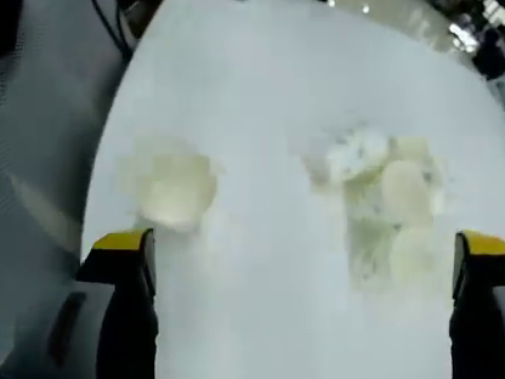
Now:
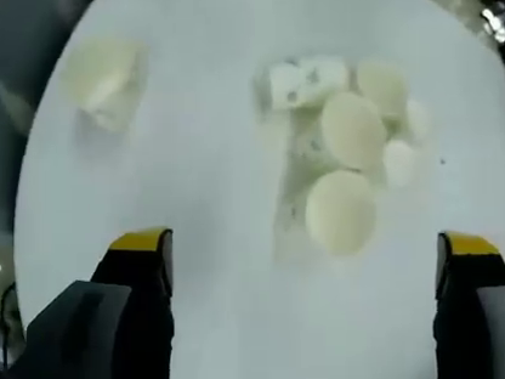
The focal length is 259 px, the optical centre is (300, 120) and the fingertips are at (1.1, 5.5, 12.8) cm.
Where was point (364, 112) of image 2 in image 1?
[410, 173]
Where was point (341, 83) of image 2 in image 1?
[383, 152]
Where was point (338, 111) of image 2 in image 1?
[392, 178]
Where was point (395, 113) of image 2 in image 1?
[428, 167]
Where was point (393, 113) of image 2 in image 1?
[427, 167]
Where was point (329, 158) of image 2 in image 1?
[392, 219]
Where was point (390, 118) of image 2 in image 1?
[426, 171]
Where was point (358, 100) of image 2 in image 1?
[403, 164]
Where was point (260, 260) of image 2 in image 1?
[345, 312]
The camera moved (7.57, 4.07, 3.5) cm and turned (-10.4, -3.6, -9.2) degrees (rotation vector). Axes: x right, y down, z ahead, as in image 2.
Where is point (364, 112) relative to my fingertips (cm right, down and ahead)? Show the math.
Match in image 1: (410, 173)
Lens distortion: too large to triangulate
Depth by eye ~ 24.5 cm
Right of the camera ~ 6.2 cm
Down from the camera ~ -0.8 cm
Offset = (right, down, depth) - fingertips = (6.2, -0.8, 24.5) - (1.1, 5.5, 12.8) = (5.1, -6.3, 11.7) cm
Between the fingers? no
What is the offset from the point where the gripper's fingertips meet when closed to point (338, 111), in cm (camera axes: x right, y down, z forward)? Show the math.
Match in image 1: (392, 178)
Lens distortion: too large to triangulate
Depth by eye ~ 23.2 cm
Right of the camera = (x - centre x) * depth / focal length = (338 - 300) * 23.2 / 259 = 3.4 cm
Down from the camera = (y - centre y) * depth / focal length = (111 - 120) * 23.2 / 259 = -0.8 cm
Offset = (right, down, depth) - fingertips = (3.4, -0.8, 23.2) - (1.1, 5.5, 12.8) = (2.3, -6.3, 10.4) cm
Between the fingers? no
